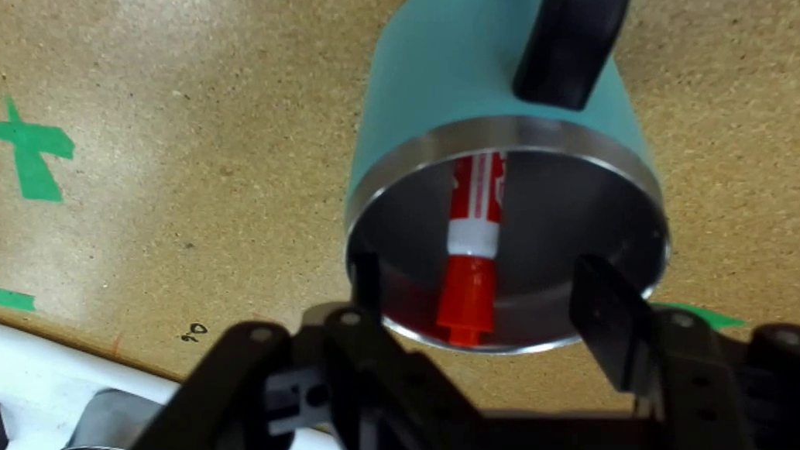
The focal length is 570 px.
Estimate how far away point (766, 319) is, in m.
0.334
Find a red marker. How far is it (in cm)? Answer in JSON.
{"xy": [465, 314], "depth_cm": 16.6}
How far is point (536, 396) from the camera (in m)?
0.428
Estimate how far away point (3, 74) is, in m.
0.266
